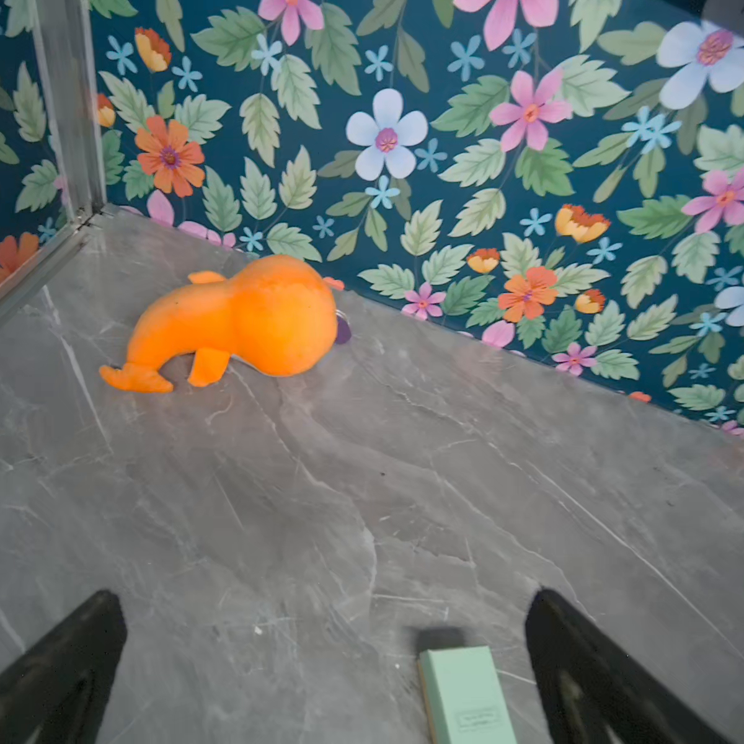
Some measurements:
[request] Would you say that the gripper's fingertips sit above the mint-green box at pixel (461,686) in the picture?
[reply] Yes
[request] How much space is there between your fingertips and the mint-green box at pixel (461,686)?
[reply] Around 0.26m
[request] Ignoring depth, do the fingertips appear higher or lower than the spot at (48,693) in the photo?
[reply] Higher
